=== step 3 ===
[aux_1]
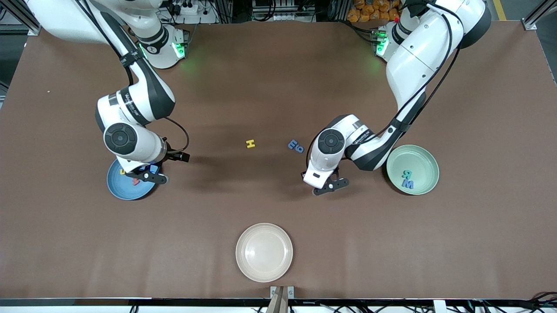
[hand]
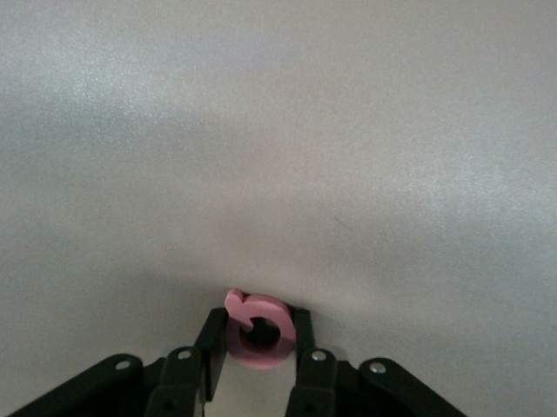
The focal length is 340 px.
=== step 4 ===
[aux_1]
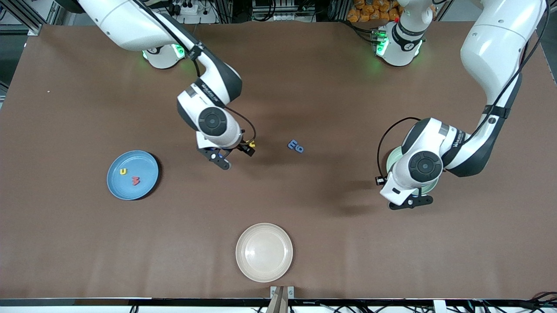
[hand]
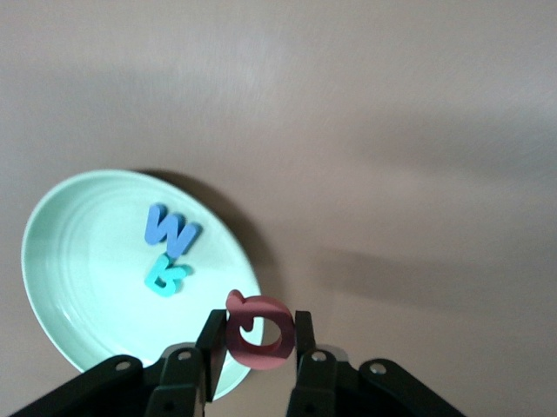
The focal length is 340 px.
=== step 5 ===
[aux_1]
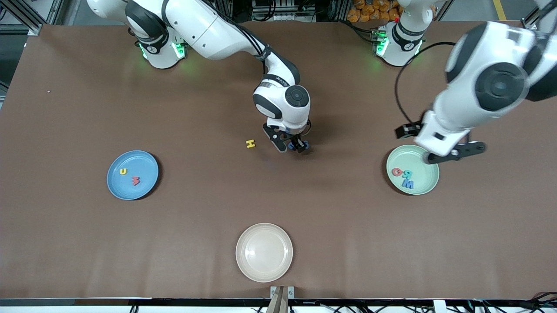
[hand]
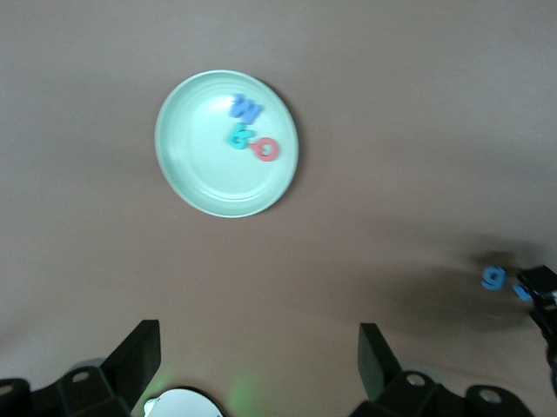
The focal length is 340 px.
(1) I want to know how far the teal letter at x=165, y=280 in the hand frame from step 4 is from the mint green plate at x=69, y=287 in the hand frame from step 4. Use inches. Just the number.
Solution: 3.7
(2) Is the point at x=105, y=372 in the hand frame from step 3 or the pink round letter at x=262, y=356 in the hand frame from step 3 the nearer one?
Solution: point at x=105, y=372 in the hand frame from step 3
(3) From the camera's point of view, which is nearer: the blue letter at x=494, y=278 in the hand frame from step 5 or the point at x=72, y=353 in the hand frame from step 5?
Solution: blue letter at x=494, y=278 in the hand frame from step 5
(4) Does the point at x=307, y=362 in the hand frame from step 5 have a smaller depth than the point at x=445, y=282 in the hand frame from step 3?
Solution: Nope
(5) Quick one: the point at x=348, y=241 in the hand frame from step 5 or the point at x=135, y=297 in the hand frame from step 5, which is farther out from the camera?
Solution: point at x=135, y=297 in the hand frame from step 5
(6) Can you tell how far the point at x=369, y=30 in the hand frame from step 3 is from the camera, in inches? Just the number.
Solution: 5.4
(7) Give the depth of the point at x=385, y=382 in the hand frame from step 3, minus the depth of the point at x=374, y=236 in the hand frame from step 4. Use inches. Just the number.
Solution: -4.9
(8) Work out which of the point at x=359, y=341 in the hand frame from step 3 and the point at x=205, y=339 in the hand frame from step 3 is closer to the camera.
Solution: point at x=205, y=339 in the hand frame from step 3
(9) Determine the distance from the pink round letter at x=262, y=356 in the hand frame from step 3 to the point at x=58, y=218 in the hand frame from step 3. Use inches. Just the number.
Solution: 4.3
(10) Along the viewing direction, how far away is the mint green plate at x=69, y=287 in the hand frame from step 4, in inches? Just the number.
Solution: 11.1
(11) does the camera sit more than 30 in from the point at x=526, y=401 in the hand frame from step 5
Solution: Nope
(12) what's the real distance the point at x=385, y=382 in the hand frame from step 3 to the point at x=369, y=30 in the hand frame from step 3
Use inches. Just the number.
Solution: 5.2
